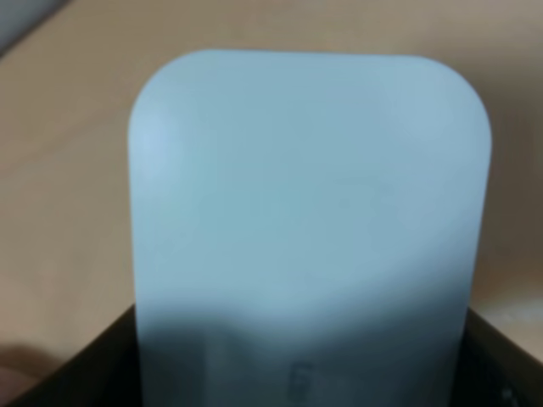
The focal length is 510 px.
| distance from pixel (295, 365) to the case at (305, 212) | 2.7 centimeters |
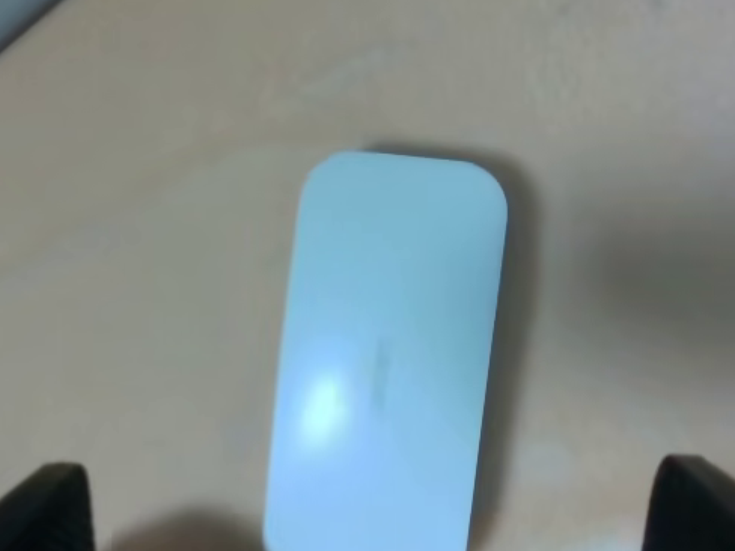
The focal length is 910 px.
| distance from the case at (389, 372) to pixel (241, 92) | 10.3 centimeters |
